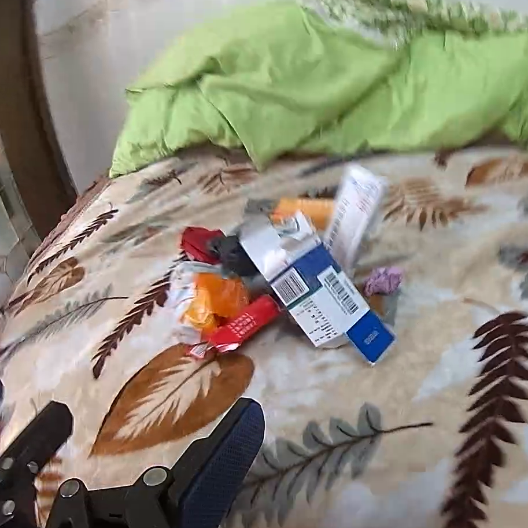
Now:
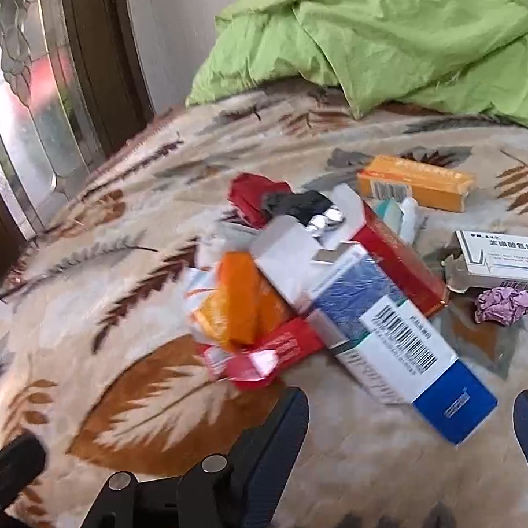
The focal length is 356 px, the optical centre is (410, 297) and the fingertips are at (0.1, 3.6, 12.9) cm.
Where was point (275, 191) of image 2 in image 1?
[215, 237]
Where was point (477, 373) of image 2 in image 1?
[379, 319]
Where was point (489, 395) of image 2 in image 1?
[388, 333]
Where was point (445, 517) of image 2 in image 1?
[371, 410]
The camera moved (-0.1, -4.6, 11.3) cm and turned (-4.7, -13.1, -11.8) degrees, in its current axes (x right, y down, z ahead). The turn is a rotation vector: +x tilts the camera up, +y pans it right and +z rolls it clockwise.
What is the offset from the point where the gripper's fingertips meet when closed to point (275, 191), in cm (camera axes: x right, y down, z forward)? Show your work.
In image 1: (215, 237)
Lens distortion: too large to triangulate
Depth ≈ 27.4 cm
Right of the camera ≈ -11.3 cm
Down from the camera ≈ -8.9 cm
From the fingertips = (right, down, depth) − fingertips = (-11.3, -8.9, 27.4) − (0.1, 3.6, 12.9) = (-11.4, -12.5, 14.5) cm
Is that point where the fingertips would close? no
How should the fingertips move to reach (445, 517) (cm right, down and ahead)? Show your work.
In image 1: (371, 410)
Lens distortion: too large to triangulate
Depth ≈ 14.8 cm
Right of the camera ≈ 1.7 cm
Down from the camera ≈ 10.7 cm
From the fingertips = (right, down, depth) − fingertips = (1.7, 10.7, 14.8) − (0.1, 3.6, 12.9) = (1.6, 7.1, 1.9) cm
Is that point where the fingertips would close? no
